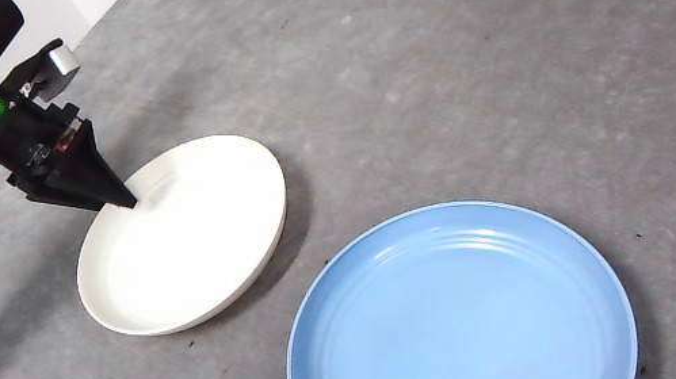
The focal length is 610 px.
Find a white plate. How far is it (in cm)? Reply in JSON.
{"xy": [186, 232], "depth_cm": 53.4}
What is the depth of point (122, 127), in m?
0.68
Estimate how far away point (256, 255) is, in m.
0.47
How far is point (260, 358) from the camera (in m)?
0.43
